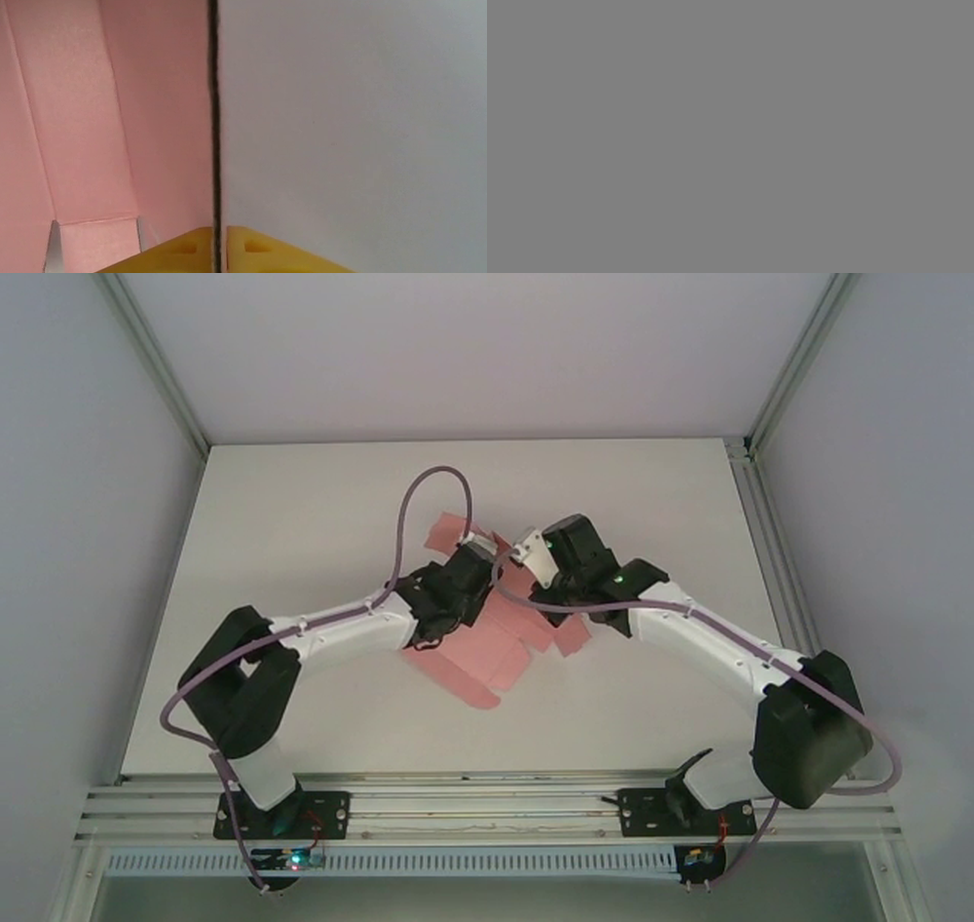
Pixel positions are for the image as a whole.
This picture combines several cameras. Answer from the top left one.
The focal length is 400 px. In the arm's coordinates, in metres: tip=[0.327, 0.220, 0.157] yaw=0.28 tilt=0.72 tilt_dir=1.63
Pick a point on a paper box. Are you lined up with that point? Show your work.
Paper box: pixel (39, 103)
Where the gripper would land if lowered vertically: (172, 212)
Error right in the image ≈ -0.068 m
Error up in the image ≈ 0.054 m
Image right, in the arm's axes = (cos(yaw), sin(yaw)) = (cos(0.28), sin(0.28)) = (0.961, 0.276)
Image up, in the arm's axes = (-sin(yaw), cos(yaw)) = (-0.276, 0.961)
Move = error right · image right + error up · image up = -0.068 · (0.961, 0.276) + 0.054 · (-0.276, 0.961) = (-0.080, 0.033) m
Target = tip + move = (0.327, 0.220) + (-0.080, 0.033) = (0.247, 0.253) m
Length of the move = √((-0.080)² + 0.033²) = 0.087 m
Lined up (within 0.02 m)? 0.087 ≥ 0.02, so no
